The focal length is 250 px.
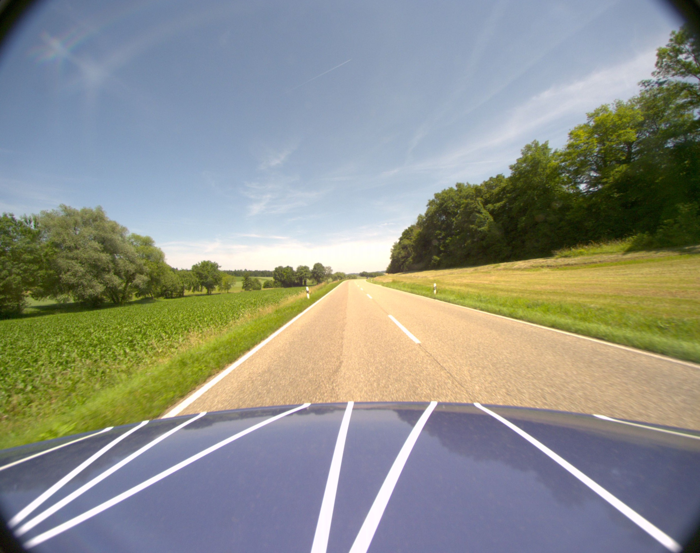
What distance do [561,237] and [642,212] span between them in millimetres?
7966

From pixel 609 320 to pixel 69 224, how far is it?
8054cm

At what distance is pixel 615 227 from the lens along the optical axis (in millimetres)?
28600

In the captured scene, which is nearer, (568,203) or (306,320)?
(306,320)

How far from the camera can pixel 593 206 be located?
30127 mm

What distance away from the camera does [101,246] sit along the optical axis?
5417cm

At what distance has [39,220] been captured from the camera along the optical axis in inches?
1784

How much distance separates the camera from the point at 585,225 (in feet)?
103

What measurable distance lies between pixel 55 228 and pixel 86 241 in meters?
4.78

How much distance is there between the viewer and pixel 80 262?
172 feet

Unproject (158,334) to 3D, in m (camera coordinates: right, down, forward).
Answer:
(-10.45, 3.00, 13.29)

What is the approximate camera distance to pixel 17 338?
17.8 m

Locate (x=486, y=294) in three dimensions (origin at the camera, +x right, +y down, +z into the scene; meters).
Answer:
(8.14, 0.95, 14.83)

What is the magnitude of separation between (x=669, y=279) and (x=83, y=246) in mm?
82689

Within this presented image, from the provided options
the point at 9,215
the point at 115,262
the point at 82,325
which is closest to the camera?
the point at 82,325

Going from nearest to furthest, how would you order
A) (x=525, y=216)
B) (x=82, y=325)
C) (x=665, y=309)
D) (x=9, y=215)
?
(x=665, y=309)
(x=82, y=325)
(x=525, y=216)
(x=9, y=215)

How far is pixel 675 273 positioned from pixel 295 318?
1817 cm

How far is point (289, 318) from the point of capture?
31.3 ft

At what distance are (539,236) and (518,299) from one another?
1305 inches

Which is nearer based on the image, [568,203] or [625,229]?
[625,229]

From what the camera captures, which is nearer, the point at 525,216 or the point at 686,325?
the point at 686,325

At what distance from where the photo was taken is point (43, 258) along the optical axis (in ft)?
144

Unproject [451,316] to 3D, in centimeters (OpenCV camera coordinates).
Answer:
(378, 138, 928)
